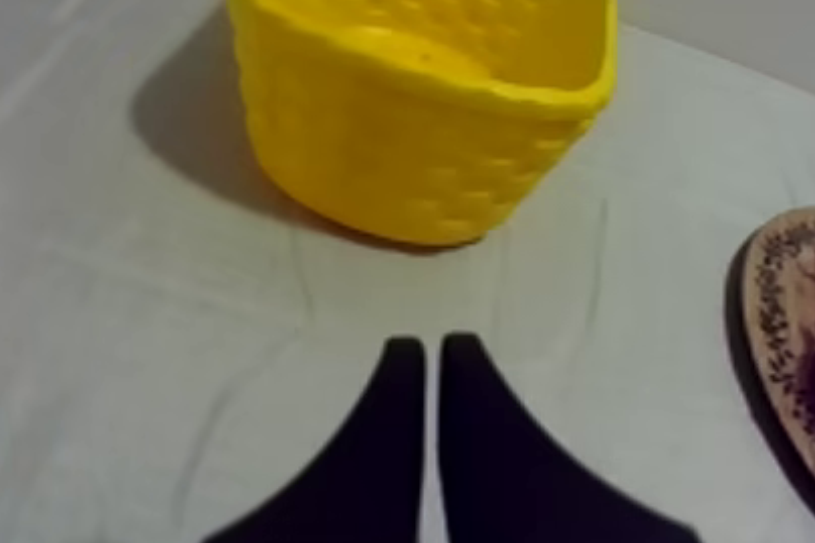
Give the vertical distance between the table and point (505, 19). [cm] 5.0 cm
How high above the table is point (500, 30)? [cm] 4.0 cm
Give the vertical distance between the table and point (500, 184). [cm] 6.2 cm
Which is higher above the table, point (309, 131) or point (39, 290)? point (309, 131)
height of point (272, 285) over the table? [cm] 0.0 cm
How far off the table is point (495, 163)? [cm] 7.6 cm
